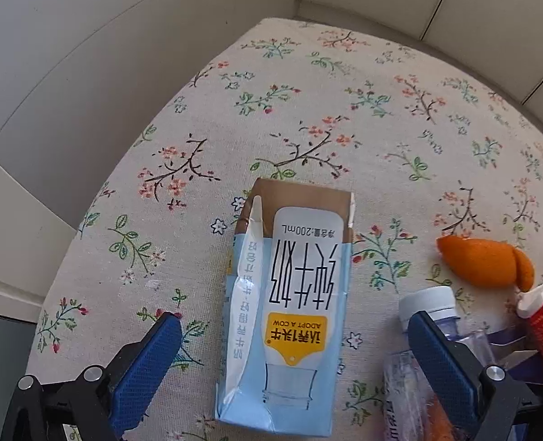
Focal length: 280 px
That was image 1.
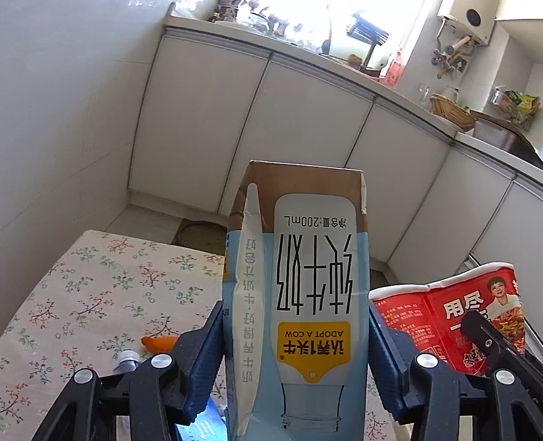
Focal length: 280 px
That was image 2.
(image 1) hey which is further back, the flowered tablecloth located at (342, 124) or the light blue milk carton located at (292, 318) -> The flowered tablecloth.
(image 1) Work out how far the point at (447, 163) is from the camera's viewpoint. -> 18.4 cm.
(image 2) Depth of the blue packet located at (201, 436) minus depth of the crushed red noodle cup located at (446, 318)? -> 4.6 cm.
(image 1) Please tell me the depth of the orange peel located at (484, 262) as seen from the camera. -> 14.0 cm.
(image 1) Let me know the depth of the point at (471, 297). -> 15.0 cm.
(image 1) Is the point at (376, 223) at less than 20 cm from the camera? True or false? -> True.
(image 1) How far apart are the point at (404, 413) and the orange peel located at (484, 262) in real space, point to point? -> 10.7 cm.
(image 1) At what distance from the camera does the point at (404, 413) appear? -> 10.1 cm.
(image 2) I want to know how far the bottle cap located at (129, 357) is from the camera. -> 28.5 cm.
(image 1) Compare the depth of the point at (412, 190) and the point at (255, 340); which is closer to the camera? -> The point at (255, 340).
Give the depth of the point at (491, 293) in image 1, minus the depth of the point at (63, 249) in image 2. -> -46.4 cm.
